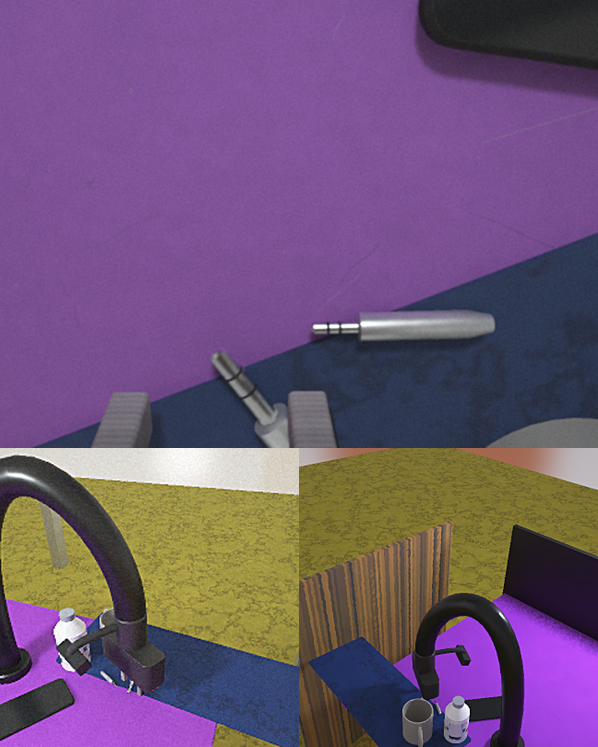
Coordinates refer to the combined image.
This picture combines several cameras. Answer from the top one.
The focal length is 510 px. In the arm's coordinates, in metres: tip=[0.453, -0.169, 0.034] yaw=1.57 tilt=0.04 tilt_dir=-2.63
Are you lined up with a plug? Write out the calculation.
Plug: pixel (257, 402)
Going straight down, the gripper lands at: (223, 380)
Gap right in the image ≈ 0.012 m
Gap up in the image ≈ -0.002 m
Image right, in the arm's axes = (cos(yaw), sin(yaw)) = (cos(1.57), sin(1.57)) = (0.001, 1.000)
Image up, in the arm's axes = (-sin(yaw), cos(yaw)) = (-1.000, 0.001)
Move = gap right × image right + gap up × image up = 0.012 × (0.001, 1.000) + (-0.002) × (-1.000, 0.001) = (0.002, 0.012) m
Goal = tip + move = (0.453, -0.169) + (0.002, 0.012) = (0.455, -0.157) m
Distance to move = √(0.002² + 0.012²) = 0.012 m
Lined up (within 0.02 m)? 0.012 < 0.02, so yes
